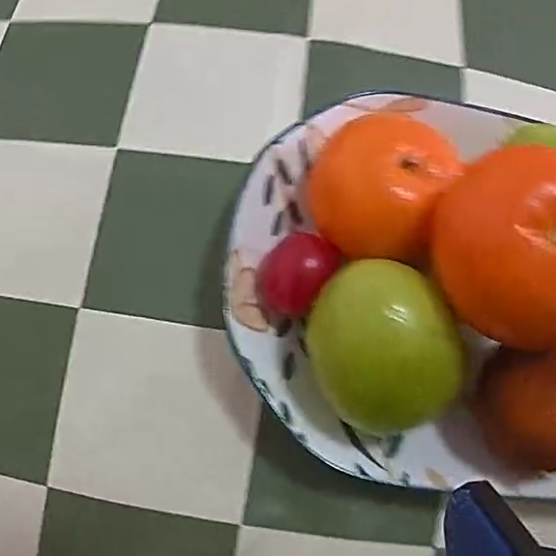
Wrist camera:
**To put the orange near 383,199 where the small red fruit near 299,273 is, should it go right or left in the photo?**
left

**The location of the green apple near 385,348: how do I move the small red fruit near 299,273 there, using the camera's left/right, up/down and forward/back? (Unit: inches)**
0.8 right, then 1.0 down, then 1.3 back

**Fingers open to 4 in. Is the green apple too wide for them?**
No.

